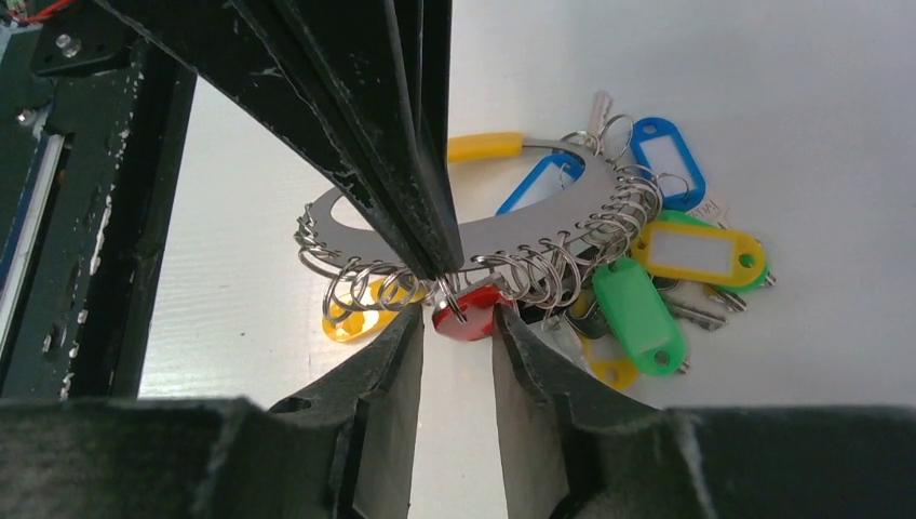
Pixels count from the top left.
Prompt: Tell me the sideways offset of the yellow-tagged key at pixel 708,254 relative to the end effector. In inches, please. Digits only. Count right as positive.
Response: +3.9

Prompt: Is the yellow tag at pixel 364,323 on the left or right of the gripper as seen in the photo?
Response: left

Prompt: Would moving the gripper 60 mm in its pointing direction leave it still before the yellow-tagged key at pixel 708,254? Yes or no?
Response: No

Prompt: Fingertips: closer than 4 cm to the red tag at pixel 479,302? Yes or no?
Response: Yes

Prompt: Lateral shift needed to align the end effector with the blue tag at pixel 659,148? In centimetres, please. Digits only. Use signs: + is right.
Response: +9.1

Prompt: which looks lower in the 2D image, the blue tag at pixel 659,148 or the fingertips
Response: The fingertips

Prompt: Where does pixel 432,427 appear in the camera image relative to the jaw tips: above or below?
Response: Below

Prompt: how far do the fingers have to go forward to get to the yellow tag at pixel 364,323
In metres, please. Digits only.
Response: 0.028

